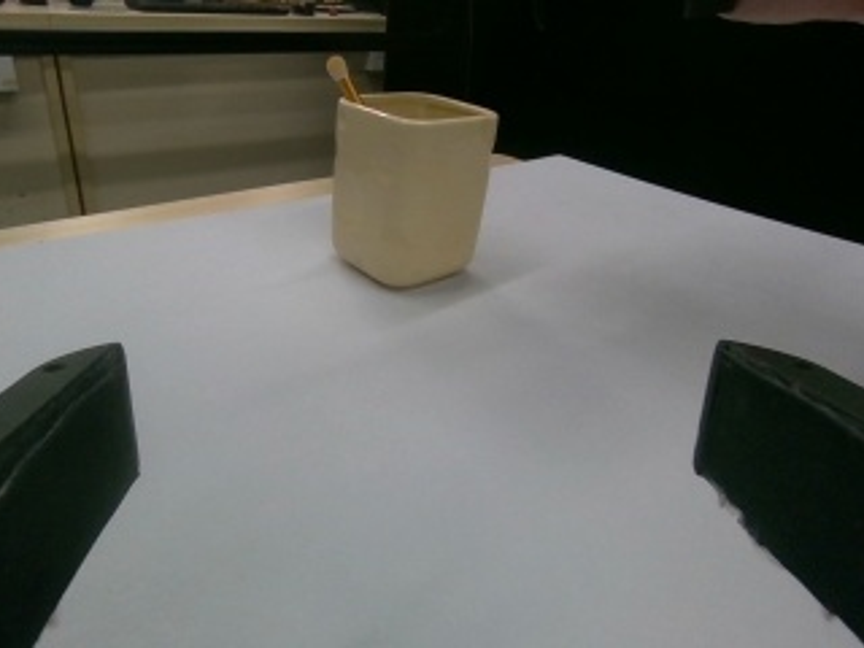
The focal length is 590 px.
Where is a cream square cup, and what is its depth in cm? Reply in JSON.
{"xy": [411, 190], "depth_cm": 34.9}
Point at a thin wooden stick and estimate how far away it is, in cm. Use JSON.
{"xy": [344, 76], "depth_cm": 36.8}
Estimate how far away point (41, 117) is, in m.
1.338
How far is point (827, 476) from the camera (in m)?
0.069
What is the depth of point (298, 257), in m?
0.423
